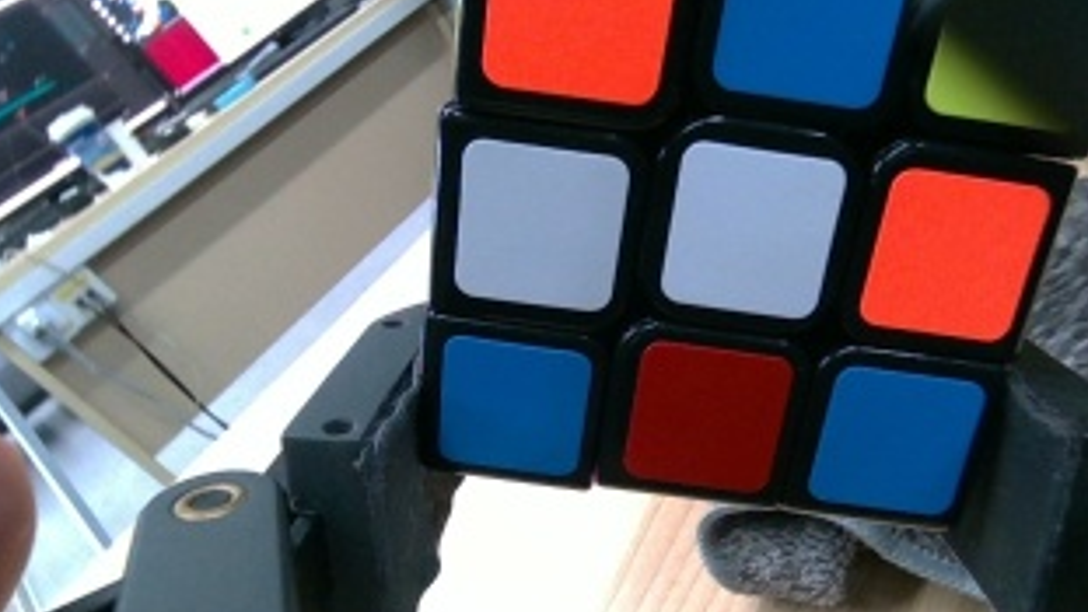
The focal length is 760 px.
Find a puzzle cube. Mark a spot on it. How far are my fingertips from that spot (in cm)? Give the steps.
Where the fingertips would meet: at (668, 355), depth ≈ 11.2 cm
Puzzle cube: at (711, 201), depth ≈ 7.6 cm
Ahead = object depth − fingertip depth = 7.6 − 11.2 = -3.6 cm
Right of the fingertips ≈ 0.1 cm
Down from the fingertips ≈ -1.6 cm
Straight-line distance = √(ahead² + right² + down²) = √((-3.6)² + 0.1² + (-1.6)²) = 3.9 cm
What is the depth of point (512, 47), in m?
0.071
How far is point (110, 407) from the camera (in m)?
1.383
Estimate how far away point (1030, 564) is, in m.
0.076
